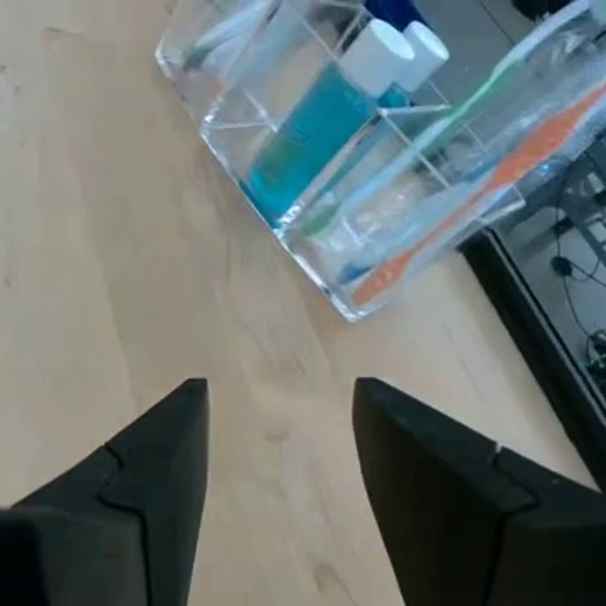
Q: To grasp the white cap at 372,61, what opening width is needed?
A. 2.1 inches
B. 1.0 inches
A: B. 1.0 inches
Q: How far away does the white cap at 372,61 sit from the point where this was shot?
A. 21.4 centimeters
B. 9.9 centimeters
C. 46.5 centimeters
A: A. 21.4 centimeters
